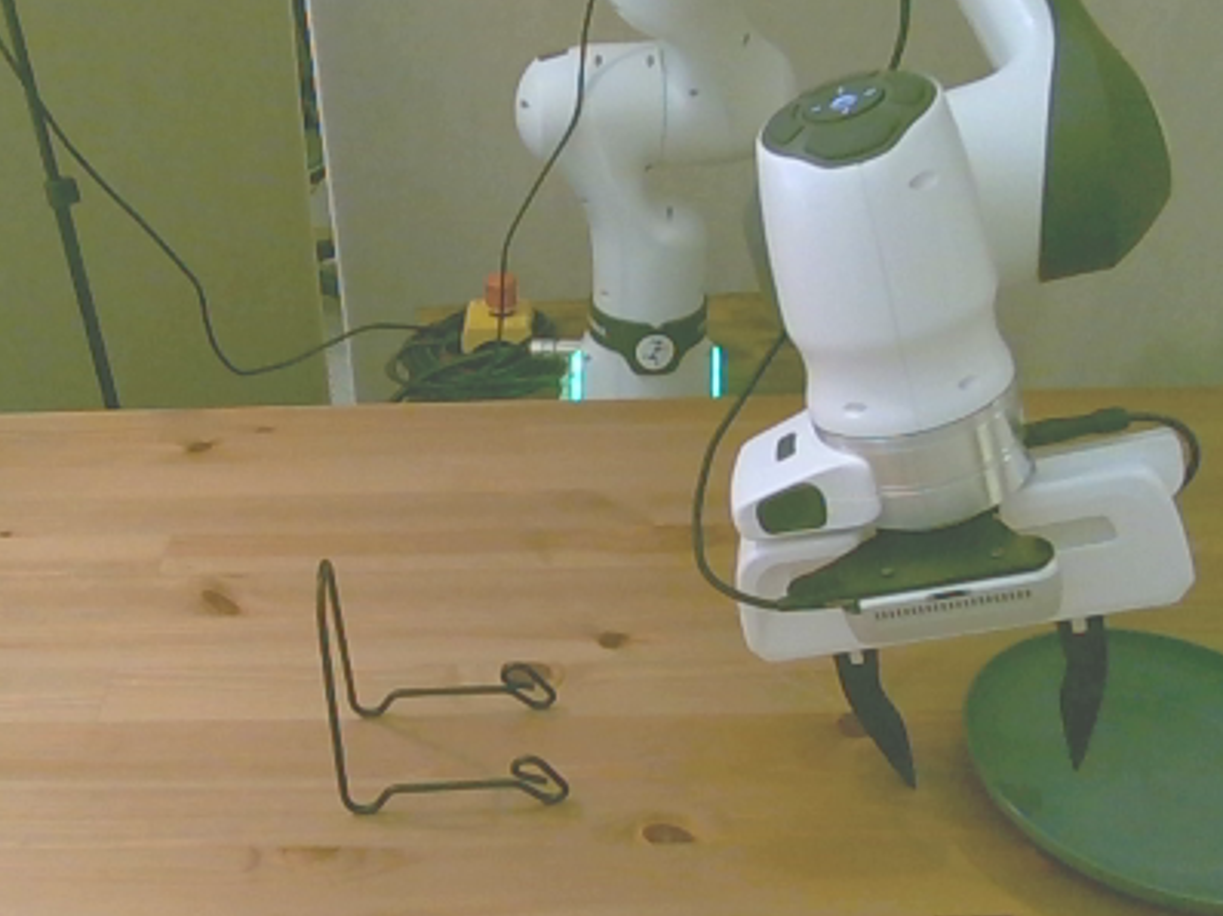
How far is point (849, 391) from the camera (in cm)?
49.7
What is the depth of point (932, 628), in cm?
56.2
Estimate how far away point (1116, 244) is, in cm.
52.0
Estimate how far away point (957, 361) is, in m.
0.48
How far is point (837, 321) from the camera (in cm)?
47.8
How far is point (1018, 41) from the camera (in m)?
0.55
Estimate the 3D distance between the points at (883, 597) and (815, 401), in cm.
10.7
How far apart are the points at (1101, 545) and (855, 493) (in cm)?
11.1
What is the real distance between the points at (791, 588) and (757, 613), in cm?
2.1
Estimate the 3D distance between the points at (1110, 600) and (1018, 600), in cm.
3.7
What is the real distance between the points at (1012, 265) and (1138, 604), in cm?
15.9
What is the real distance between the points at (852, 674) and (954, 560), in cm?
8.3
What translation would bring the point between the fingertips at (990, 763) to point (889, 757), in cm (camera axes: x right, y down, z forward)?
-5.1, -0.3, 0.1
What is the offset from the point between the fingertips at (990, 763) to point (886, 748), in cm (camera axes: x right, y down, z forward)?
-5.4, -0.8, -0.2
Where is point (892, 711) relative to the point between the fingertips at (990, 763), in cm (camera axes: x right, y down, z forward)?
-5.5, -2.9, -1.4
